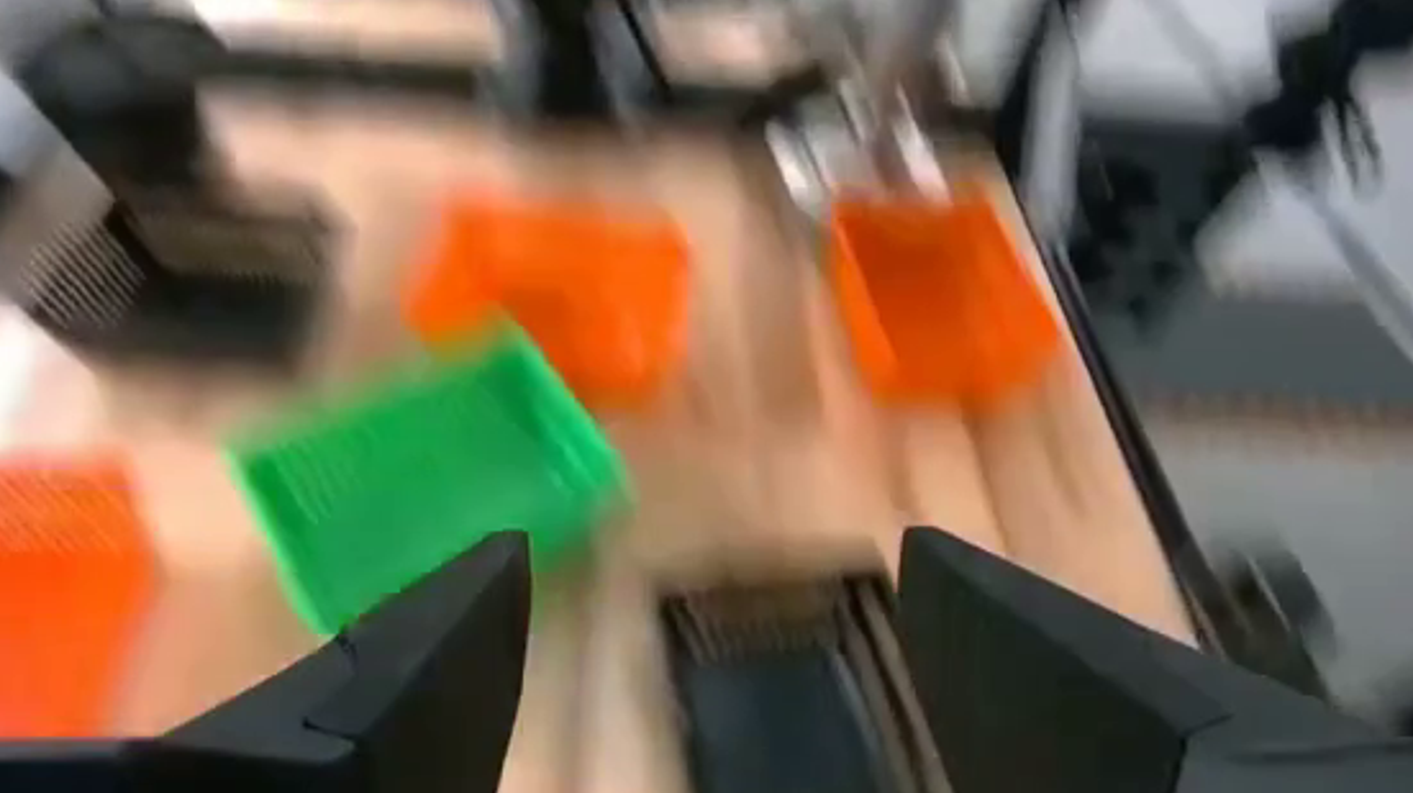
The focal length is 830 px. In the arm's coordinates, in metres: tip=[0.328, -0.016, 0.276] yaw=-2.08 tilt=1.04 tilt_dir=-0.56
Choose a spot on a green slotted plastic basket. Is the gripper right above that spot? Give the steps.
Green slotted plastic basket: pixel (429, 470)
Spot straight below the gripper: below the picture
Error right in the picture ≈ -0.113 m
Error up in the picture ≈ 0.220 m
Picture right, in the arm's axes = (cos(yaw), sin(yaw)) = (cos(-2.08), sin(-2.08)) = (-0.487, -0.873)
Picture up, in the arm's axes = (-sin(yaw), cos(yaw)) = (0.873, -0.487)
Move = error right × picture right + error up × picture up = -0.113 × (-0.487, -0.873) + 0.220 × (0.873, -0.487) = (0.247, -0.008) m
Target = tip + move = (0.328, -0.016) + (0.247, -0.008) = (0.575, -0.024) m
Distance to move = √(0.247² + (-0.008)²) = 0.247 m
Lined up (within 0.02 m)? 0.247 ≥ 0.02, so no
